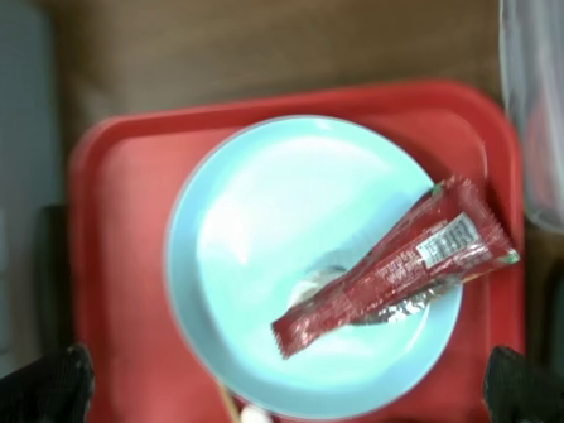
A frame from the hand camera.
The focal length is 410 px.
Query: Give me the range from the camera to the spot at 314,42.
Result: I'd say 10.4 in.
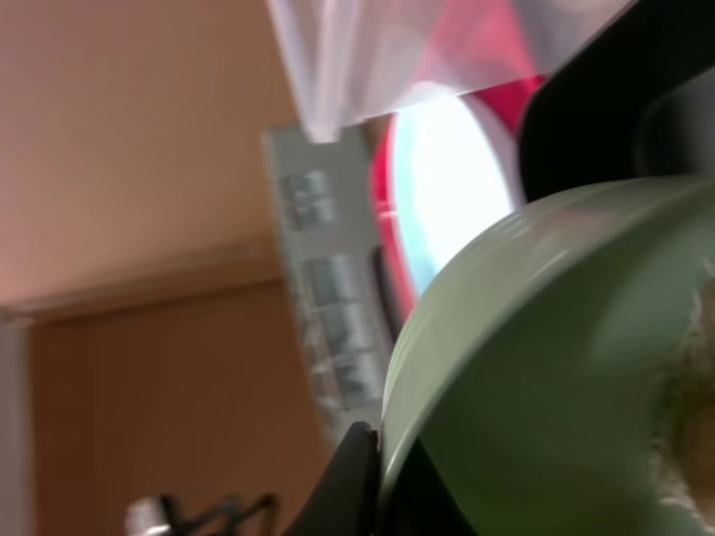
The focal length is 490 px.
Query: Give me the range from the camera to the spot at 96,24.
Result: I'd say 19.2 in.
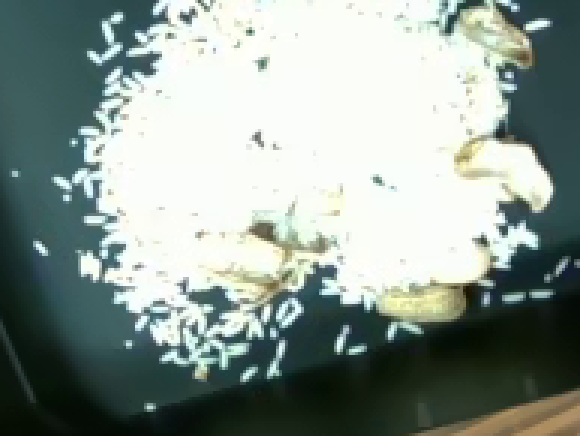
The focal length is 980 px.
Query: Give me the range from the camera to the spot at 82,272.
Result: I'd say 11.4 in.
